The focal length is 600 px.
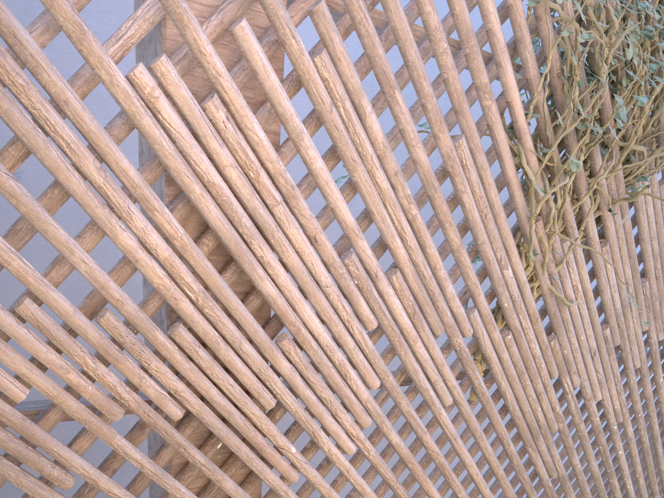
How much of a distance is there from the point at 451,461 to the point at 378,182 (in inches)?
34.8

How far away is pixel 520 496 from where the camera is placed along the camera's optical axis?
210 cm

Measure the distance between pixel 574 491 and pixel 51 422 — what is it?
2.09 metres

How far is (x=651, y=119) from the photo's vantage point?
2041 millimetres

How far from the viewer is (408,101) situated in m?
3.32

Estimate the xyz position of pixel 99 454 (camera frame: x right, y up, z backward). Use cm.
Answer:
(-106, -87, -258)

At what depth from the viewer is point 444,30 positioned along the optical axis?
1.61m

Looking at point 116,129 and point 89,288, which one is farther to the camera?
point 89,288

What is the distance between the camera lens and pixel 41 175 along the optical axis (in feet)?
8.14

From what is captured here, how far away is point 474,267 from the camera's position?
3660mm

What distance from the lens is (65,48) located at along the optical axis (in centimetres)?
253

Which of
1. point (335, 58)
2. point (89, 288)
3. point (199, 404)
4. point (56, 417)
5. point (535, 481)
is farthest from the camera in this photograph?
point (535, 481)

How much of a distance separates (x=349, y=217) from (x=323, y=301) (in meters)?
0.18

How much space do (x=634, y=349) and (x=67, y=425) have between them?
231 cm

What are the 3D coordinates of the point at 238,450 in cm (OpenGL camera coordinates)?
(-21, -42, -127)

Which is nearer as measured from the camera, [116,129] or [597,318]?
[116,129]

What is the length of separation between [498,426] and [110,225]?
1.30 m

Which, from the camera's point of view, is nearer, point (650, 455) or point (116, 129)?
point (116, 129)

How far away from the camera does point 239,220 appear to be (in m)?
1.24

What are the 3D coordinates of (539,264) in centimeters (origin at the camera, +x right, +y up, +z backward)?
(59, -5, -185)

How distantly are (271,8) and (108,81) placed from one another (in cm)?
33

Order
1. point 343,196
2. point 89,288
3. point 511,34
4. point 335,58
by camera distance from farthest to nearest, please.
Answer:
1. point 511,34
2. point 89,288
3. point 343,196
4. point 335,58

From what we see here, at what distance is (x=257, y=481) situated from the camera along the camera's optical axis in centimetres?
137
